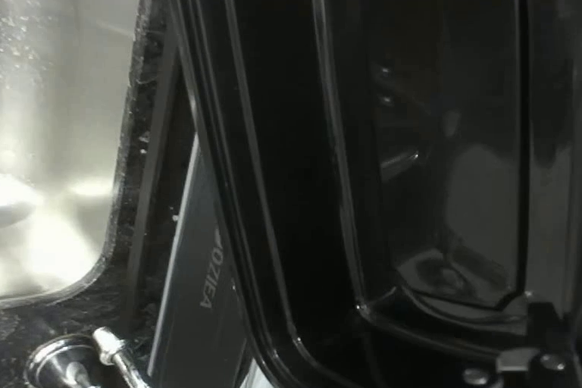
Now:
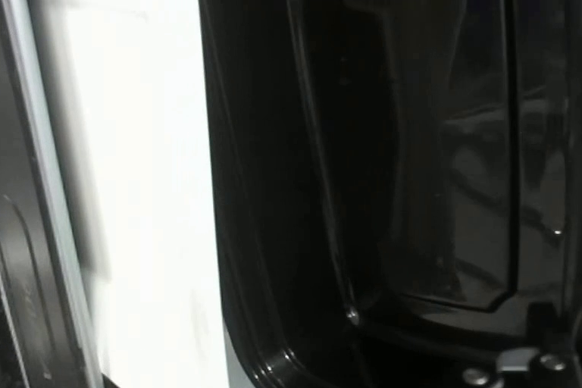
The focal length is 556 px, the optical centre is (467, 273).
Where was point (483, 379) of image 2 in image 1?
on the gripper
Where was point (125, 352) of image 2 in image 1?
hidden
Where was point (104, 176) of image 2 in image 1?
hidden
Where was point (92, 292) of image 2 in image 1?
hidden
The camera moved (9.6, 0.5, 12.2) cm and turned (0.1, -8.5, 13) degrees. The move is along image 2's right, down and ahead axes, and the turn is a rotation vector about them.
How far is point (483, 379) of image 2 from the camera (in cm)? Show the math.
Match in image 1: it moves with the camera, so can't triangulate
Depth ≈ 12.0 cm
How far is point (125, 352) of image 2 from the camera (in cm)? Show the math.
Match in image 1: hidden, so can't triangulate
Depth ≈ 22.6 cm
